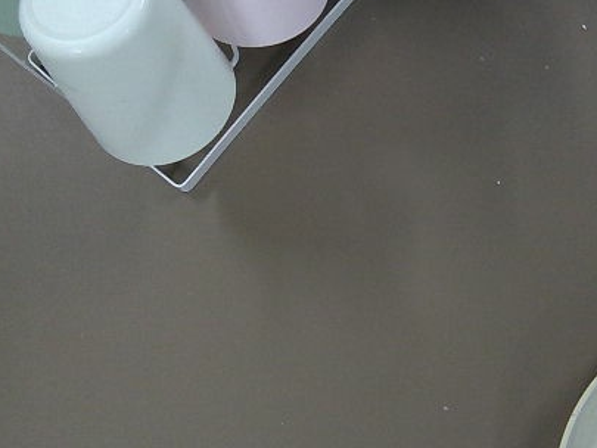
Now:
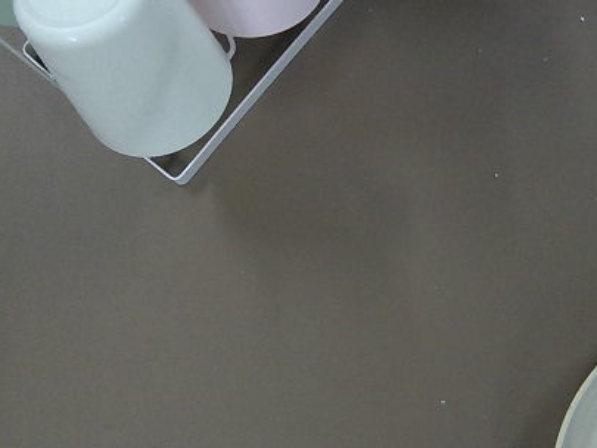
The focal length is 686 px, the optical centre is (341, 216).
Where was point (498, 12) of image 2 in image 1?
[500, 20]
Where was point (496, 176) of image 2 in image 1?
[498, 183]
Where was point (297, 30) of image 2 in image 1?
[299, 39]
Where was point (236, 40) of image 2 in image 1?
[240, 49]
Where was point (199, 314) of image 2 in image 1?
[203, 321]
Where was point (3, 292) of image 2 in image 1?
[9, 299]
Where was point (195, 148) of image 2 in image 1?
[199, 156]
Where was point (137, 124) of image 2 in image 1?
[141, 134]
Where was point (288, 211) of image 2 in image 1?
[291, 218]
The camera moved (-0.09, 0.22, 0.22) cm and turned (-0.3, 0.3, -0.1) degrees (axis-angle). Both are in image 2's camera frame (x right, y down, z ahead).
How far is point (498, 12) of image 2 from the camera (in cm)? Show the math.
Match in image 1: (500, 20)
Lens distortion: small
Corrected for the turn = (500, 20) rotated by (0.3, -0.3, 0.1) degrees = (497, 17)
Shift in y = 17 - 12 = 5 px, too small to triangulate
Estimated depth ≈ 41.4 cm
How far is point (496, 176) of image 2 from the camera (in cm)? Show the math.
Match in image 1: (498, 183)
Lens distortion: small
Corrected for the turn = (498, 183) rotated by (0.3, -0.3, 0.1) degrees = (494, 180)
Shift in y = 180 - 176 = 4 px, too small to triangulate
Estimated depth ≈ 39.9 cm
